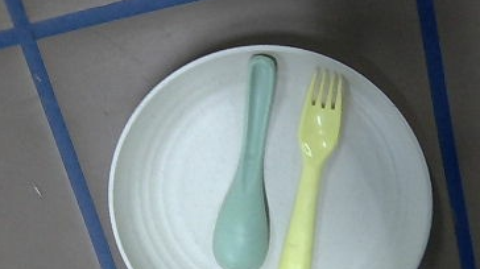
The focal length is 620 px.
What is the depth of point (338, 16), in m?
0.375
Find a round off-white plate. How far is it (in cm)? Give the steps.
Position in the image: (174, 161)
Edge pixels: (110, 209), (431, 186)
Span in the image = √((431 − 110)² + (209 − 186)²) = 322 px
True span ≈ 20.7 cm
Depth = focal length × true span / span in the image = 620 × 20.7 / 322 = 39.9 cm
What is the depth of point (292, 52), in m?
0.360
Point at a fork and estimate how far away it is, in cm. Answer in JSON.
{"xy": [318, 135], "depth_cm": 38.5}
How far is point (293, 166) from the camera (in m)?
0.407
